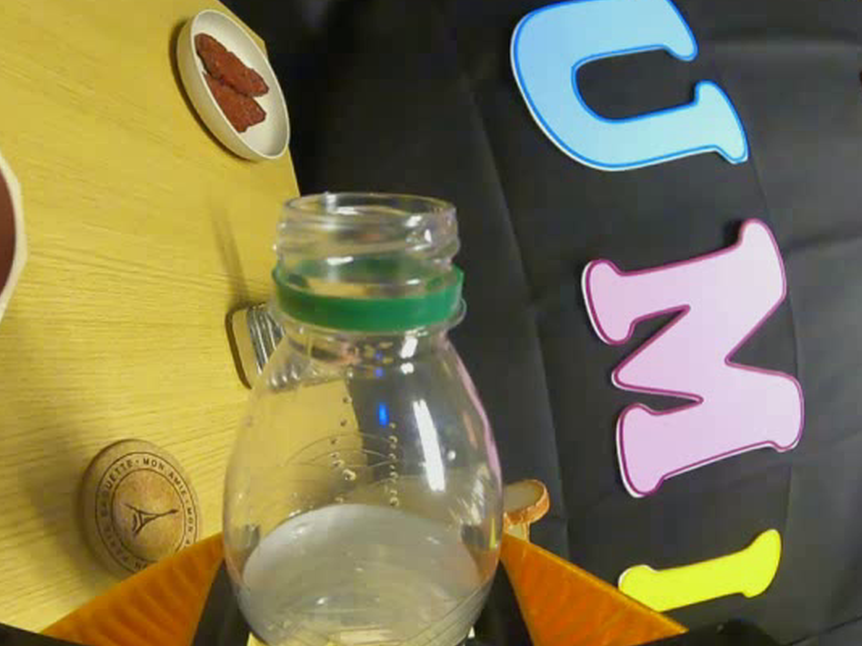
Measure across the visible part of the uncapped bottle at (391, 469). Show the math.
True span ≈ 5.3 cm
Edge pixels: (229, 462), (499, 474)
Span in pixels = √((499 − 229)² + (474 − 462)²) = 270 px
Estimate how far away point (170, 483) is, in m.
0.315
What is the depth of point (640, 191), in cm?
57.0
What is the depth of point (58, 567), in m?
0.219
